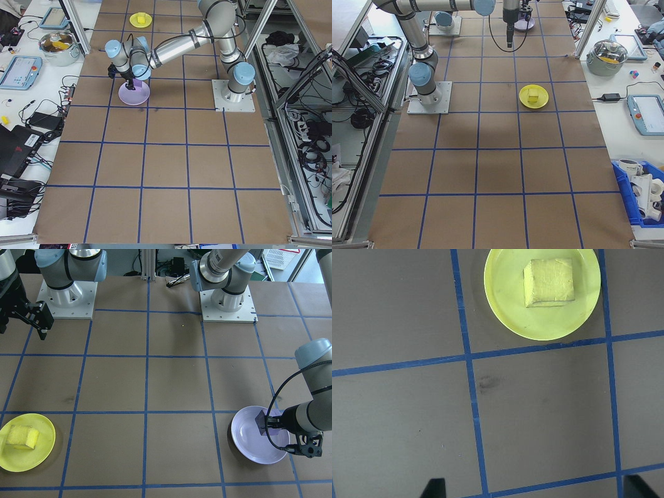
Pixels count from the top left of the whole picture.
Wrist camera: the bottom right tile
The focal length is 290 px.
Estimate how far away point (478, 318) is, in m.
0.461
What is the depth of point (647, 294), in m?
0.489
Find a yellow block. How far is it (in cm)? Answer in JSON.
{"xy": [548, 283], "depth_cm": 40.6}
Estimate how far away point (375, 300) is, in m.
0.441
